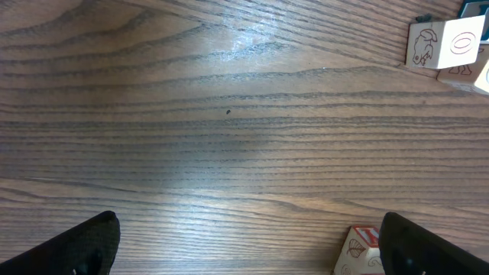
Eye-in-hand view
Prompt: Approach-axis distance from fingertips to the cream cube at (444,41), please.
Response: 0.102 m

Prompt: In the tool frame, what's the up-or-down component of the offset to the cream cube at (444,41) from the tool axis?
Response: 0.058 m up

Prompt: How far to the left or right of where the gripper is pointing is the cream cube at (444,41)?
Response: 0.131 m right

